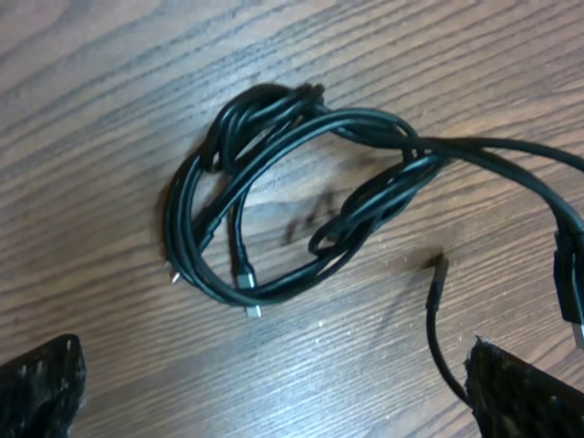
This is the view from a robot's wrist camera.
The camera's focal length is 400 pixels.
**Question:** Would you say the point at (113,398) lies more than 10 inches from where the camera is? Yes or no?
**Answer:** no

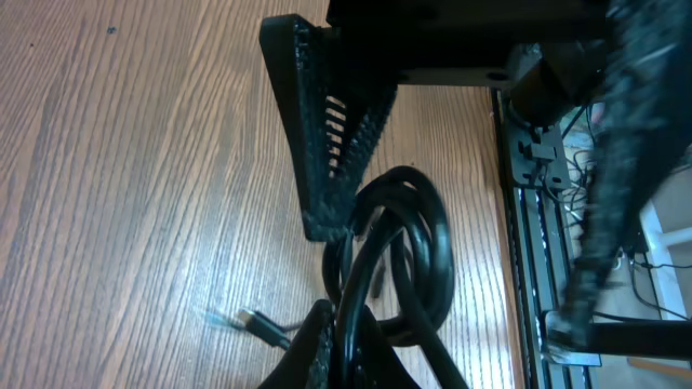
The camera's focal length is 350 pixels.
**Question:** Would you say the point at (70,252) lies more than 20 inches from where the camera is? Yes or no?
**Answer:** no

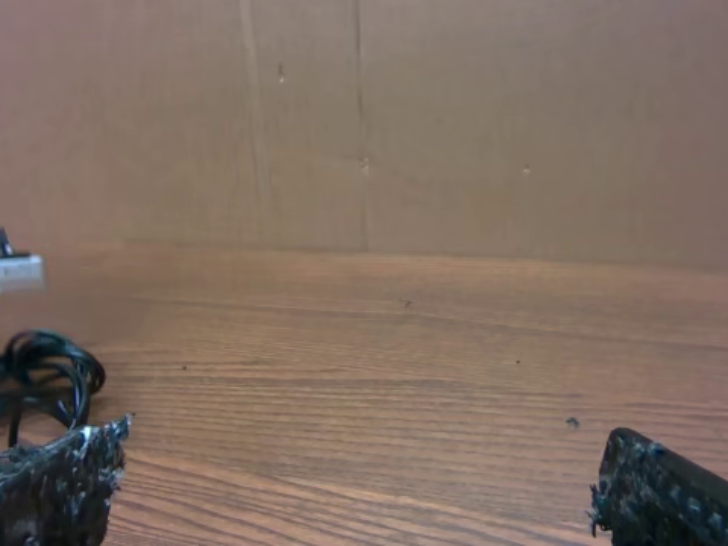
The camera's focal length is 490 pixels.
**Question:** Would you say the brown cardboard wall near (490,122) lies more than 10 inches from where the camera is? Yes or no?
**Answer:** yes

